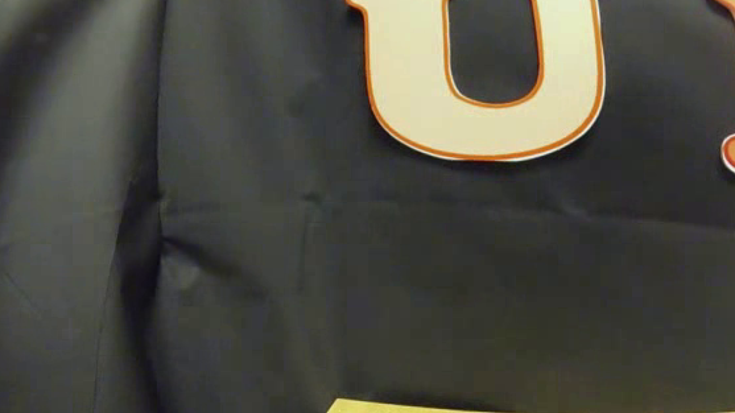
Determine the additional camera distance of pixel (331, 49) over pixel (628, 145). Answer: Roughly 0.162 m.
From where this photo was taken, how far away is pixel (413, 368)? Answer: Roughly 0.550 m.
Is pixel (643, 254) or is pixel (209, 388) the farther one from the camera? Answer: Pixel (209, 388).
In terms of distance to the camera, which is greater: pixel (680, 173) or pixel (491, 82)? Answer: Pixel (491, 82).
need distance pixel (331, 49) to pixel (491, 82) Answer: Roughly 0.234 m.
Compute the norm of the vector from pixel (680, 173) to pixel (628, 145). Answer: Roughly 0.071 m.
